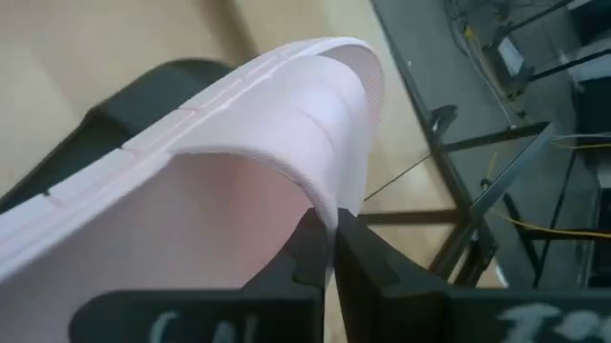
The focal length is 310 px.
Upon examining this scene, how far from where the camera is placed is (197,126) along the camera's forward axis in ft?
0.331

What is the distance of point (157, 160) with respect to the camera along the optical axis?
93 millimetres

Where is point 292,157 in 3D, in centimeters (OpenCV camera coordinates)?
(-0.4, -0.4, 9.6)

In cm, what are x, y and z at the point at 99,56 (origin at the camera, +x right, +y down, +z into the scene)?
(-16.7, -9.2, 25.0)

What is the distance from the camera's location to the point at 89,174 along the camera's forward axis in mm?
87

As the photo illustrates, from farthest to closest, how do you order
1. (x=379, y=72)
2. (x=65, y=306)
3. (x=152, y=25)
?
(x=152, y=25) > (x=379, y=72) > (x=65, y=306)

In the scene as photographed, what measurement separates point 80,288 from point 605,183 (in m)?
5.312

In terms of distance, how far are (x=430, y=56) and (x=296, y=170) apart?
2.345 m

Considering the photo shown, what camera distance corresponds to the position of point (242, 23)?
282 mm

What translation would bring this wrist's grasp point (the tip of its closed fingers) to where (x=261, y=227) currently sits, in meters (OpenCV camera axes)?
(-0.032, 0.011, 0.047)

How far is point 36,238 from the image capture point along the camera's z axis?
0.076 metres

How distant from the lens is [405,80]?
415 millimetres

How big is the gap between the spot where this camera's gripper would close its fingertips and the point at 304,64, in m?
0.071

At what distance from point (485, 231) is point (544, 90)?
360.6 centimetres

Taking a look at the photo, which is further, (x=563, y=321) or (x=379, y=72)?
(x=379, y=72)

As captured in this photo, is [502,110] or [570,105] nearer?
[502,110]

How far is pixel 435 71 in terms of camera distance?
6.999ft

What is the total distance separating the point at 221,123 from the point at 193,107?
0.014 meters

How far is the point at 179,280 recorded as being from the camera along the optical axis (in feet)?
0.478

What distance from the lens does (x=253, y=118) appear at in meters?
0.104

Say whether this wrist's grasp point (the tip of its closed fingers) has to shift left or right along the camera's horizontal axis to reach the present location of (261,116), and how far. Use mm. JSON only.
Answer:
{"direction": "left", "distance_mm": 25}

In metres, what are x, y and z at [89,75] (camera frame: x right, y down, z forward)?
(-0.170, -0.074, 0.243)

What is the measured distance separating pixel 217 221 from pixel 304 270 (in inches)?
3.96

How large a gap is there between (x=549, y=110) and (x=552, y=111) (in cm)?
6.2

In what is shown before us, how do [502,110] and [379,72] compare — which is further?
[502,110]

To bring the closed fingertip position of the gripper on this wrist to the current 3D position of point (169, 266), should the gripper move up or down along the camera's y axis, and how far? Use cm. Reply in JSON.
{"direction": "down", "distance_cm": 2.6}

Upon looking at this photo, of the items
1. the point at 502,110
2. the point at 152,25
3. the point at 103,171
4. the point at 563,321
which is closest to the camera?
the point at 563,321
